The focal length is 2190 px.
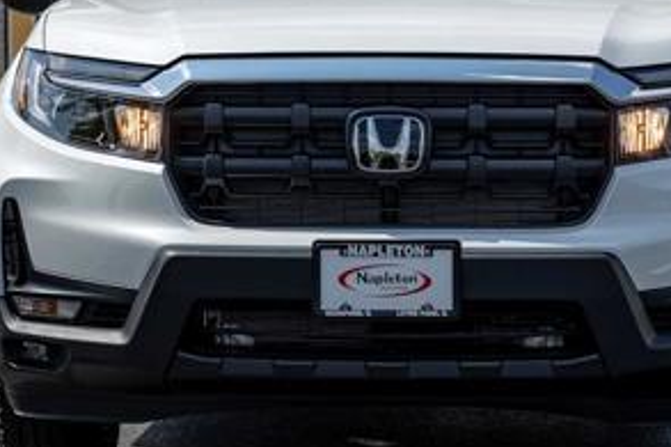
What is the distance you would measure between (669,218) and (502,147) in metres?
0.45

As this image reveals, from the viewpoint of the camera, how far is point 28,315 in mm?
5645

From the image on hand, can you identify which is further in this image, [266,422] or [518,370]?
[266,422]

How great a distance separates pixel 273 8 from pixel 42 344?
1.07 m

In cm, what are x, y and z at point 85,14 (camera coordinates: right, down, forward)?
(-67, -56, 592)

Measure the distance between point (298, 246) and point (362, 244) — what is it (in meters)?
0.16

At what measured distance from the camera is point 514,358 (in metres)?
5.40

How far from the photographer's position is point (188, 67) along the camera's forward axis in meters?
5.45

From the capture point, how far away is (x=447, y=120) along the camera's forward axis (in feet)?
17.8

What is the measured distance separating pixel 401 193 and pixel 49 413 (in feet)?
3.57

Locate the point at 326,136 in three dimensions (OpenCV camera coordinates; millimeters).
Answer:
(-23, -215, 5434)

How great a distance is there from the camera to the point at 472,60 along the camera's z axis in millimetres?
5442

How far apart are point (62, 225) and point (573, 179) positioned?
1.28 meters

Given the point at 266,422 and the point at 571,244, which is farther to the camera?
the point at 266,422

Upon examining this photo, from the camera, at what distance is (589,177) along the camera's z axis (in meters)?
5.43

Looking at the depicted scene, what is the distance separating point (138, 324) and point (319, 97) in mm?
715

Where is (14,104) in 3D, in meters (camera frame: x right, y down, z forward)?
(-0.85, -0.32, 5.84)

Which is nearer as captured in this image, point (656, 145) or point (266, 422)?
point (656, 145)

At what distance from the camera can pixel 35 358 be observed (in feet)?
18.5

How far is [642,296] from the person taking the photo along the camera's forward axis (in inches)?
211

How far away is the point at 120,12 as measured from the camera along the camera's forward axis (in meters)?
5.90
